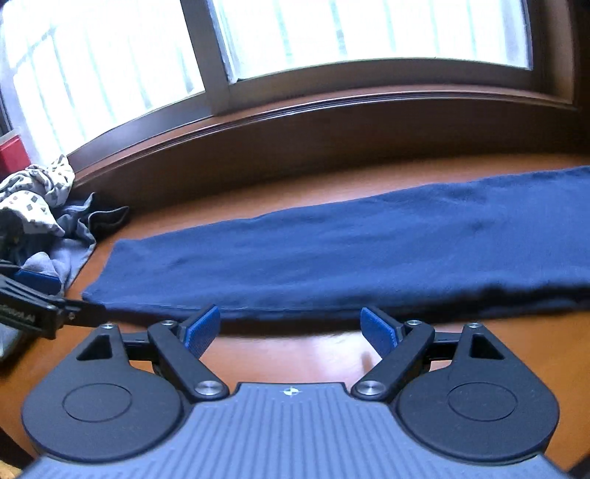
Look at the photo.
**Quick one: depth of the point at (384, 342), in centimeters?**
~9.8 centimeters

**I wonder if the point at (428, 437) is further away from the camera than the point at (378, 237).**
No

**Give me the direct distance from the point at (428, 437) to the point at (175, 299). I need it in centimeters.**
~20.8 centimeters

**Find the depth of the point at (520, 213). I need it in centimeters.**
~20.9 centimeters

